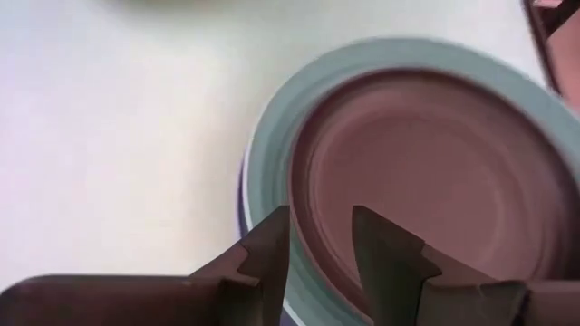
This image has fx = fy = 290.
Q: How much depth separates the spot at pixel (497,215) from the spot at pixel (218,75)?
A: The distance from the camera to the spot at pixel (218,75) exceeds that to the spot at pixel (497,215) by 5.3 cm.
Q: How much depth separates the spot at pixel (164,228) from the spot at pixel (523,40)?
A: The distance from the camera to the spot at pixel (523,40) exceeds that to the spot at pixel (164,228) by 9.4 cm.
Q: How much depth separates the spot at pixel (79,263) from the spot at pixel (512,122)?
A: The distance from the camera to the spot at pixel (512,122) exceeds that to the spot at pixel (79,263) by 3.0 cm.
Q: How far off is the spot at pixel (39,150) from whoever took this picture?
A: Looking through the camera, the spot at pixel (39,150) is about 22.8 cm away.
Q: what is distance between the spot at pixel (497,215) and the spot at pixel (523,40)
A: The straight-line distance between the spot at pixel (497,215) and the spot at pixel (523,40) is 21.0 cm.
